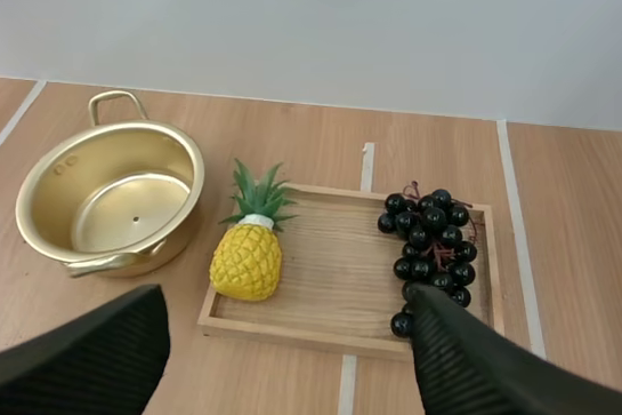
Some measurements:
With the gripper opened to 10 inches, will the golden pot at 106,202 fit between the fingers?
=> yes
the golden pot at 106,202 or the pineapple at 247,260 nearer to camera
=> the pineapple
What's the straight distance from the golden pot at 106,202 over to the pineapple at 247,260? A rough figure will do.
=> 20 centimeters
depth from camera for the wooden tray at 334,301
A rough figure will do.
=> 41 centimeters
